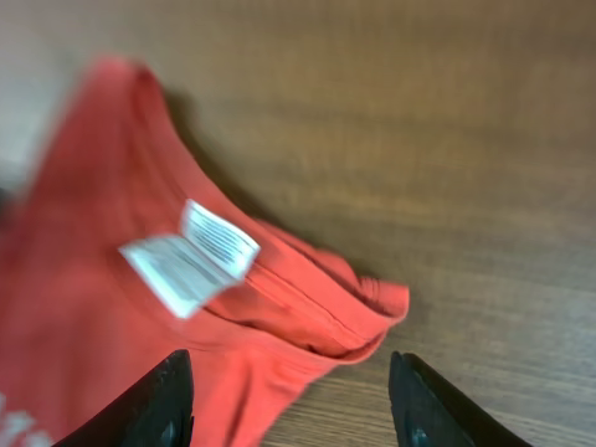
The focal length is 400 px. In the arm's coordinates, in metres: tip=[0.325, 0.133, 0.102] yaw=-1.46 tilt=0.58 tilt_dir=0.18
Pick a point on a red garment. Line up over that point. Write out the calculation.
Red garment: pixel (57, 328)
Spot straight below the gripper: (310, 325)
Gap right in the image: about -0.135 m
Gap up in the image: about -0.005 m
Image right, in the arm's axes = (cos(yaw), sin(yaw)) = (cos(-1.46), sin(-1.46)) = (0.111, -0.994)
Image up, in the arm's axes = (-sin(yaw), cos(yaw)) = (0.994, 0.111)
Move = gap right * image right + gap up * image up = -0.135 * (0.111, -0.994) + (-0.005) * (0.994, 0.111) = (-0.020, 0.134) m
Target = tip + move = (0.325, 0.133) + (-0.020, 0.134) = (0.305, 0.267) m
Length of the move = sqrt((-0.020)^2 + 0.134^2) = 0.135 m
Lined up already (within 0.02 m)? 0.135 >= 0.02, so no
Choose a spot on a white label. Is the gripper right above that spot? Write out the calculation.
White label: pixel (193, 265)
Spot straight below the gripper: (310, 325)
Gap right in the image: about -0.059 m
Gap up in the image: about 0.030 m
Image right, in the arm's axes = (cos(yaw), sin(yaw)) = (cos(-1.46), sin(-1.46)) = (0.111, -0.994)
Image up, in the arm's axes = (-sin(yaw), cos(yaw)) = (0.994, 0.111)
Move = gap right * image right + gap up * image up = -0.059 * (0.111, -0.994) + 0.030 * (0.994, 0.111) = (0.023, 0.062) m
Target = tip + move = (0.325, 0.133) + (0.023, 0.062) = (0.348, 0.195) m
Length of the move = sqrt(0.023^2 + 0.062^2) = 0.066 m
Lined up (within 0.02 m)? 0.066 >= 0.02, so no
